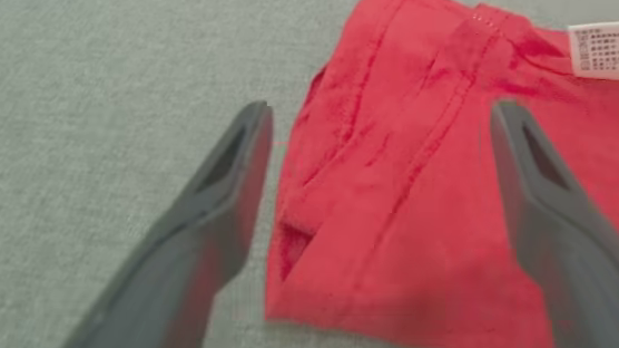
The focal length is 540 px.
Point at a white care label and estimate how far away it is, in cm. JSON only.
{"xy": [609, 44], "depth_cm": 20.4}
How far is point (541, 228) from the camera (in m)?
0.08
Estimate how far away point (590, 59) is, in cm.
20.7
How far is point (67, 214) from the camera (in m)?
0.17
